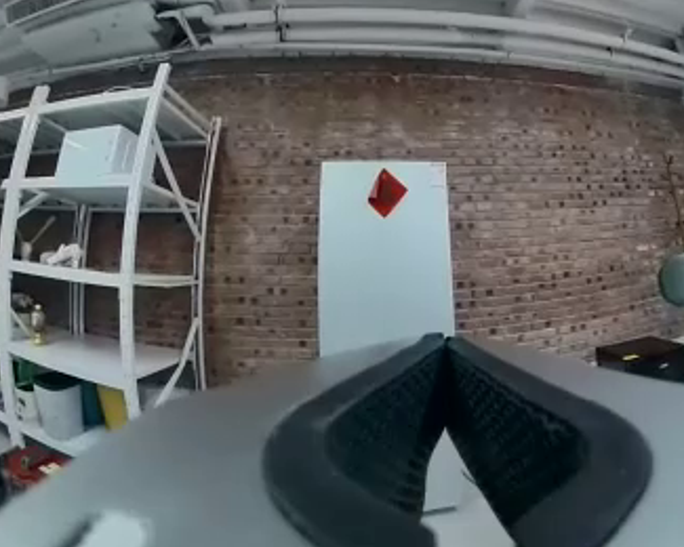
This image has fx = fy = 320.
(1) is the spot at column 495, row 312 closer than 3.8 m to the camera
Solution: Yes
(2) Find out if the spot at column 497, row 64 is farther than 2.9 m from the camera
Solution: No
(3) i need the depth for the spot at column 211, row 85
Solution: 1.98 m
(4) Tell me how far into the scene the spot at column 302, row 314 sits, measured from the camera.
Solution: 1.90 m
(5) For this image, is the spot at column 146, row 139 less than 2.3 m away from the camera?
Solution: Yes
